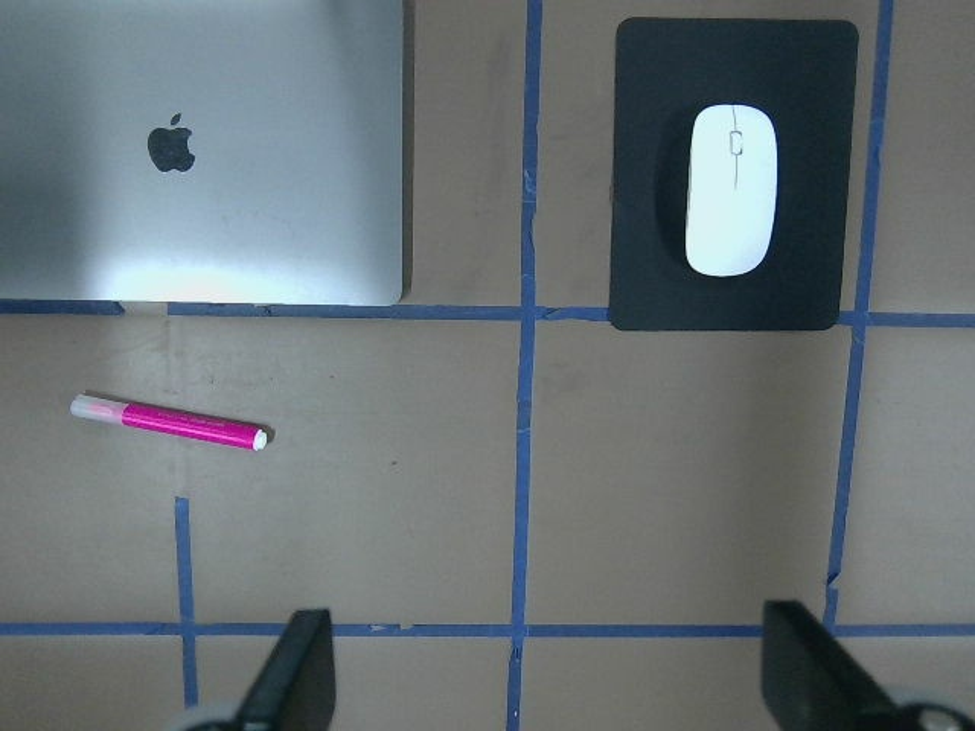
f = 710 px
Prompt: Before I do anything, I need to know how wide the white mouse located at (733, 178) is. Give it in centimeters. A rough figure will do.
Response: 6 centimeters

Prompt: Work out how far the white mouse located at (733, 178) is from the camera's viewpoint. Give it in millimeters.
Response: 465 millimeters

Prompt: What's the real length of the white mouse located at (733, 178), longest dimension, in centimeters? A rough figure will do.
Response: 11 centimeters

